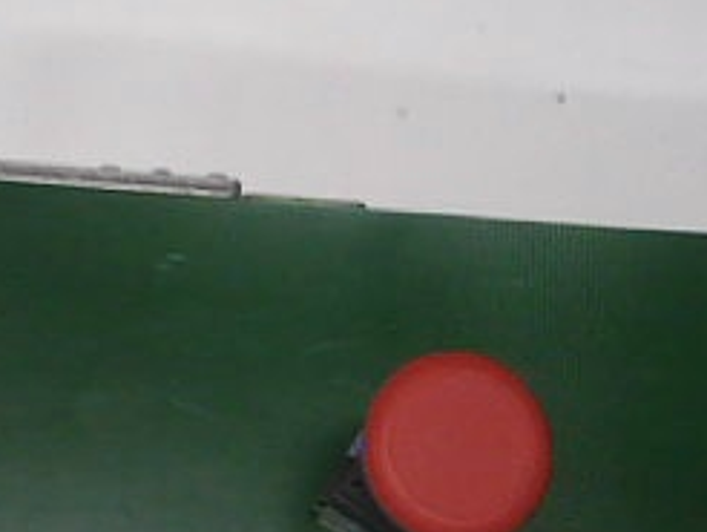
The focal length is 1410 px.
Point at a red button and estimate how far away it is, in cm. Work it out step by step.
Position in the image: (458, 432)
Edges: (366, 451), (550, 451)
Apparent size = 550 - 366 = 184 px
True size ≈ 3.5 cm
Depth = focal length · true size / apparent size = 1410 · 3.5 / 184 = 26.8 cm
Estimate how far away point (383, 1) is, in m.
0.471
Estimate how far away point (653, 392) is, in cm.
36.0
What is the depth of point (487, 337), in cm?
35.9
